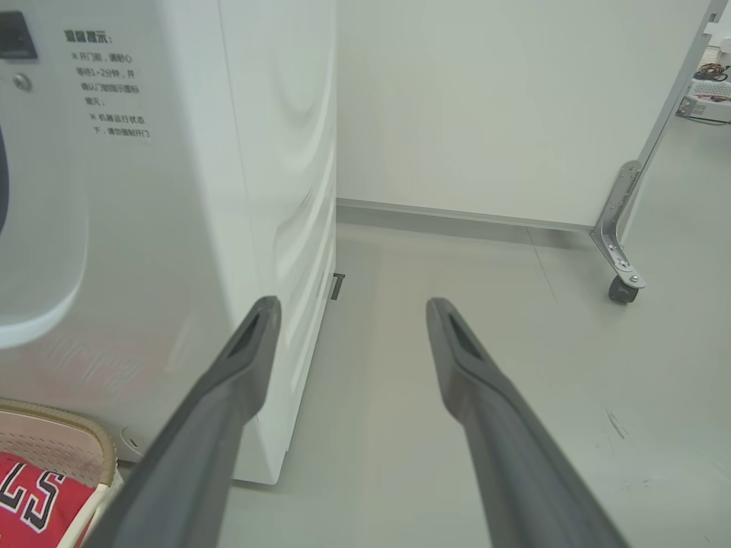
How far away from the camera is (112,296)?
237 mm

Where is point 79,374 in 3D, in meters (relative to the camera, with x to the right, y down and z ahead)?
(-0.245, 0.087, 0.301)

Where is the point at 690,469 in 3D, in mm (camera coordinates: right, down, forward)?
(429, 258, 503)

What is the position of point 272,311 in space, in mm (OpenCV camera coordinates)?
(-24, 10, 97)

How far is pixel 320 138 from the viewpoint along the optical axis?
0.441 meters

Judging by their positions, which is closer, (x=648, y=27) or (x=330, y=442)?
(x=330, y=442)

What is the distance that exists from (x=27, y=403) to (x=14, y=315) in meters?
0.117

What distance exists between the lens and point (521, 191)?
0.817m

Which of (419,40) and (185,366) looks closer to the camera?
(185,366)

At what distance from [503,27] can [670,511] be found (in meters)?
0.732

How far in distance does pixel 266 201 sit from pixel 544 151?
67.0 cm

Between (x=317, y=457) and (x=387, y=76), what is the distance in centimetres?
64.7

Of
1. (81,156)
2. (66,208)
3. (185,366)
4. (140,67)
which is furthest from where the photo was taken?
(185,366)

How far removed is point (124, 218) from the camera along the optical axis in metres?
0.197

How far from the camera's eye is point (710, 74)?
2236mm

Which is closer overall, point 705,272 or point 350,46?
point 350,46

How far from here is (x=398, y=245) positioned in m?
0.870

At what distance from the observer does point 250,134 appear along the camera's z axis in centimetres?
23.3

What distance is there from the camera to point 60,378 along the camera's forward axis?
307mm

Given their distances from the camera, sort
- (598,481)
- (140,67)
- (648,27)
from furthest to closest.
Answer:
(648,27) > (598,481) > (140,67)

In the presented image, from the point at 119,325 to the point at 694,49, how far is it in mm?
891

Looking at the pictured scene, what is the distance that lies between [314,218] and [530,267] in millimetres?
572

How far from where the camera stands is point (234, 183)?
0.721 ft
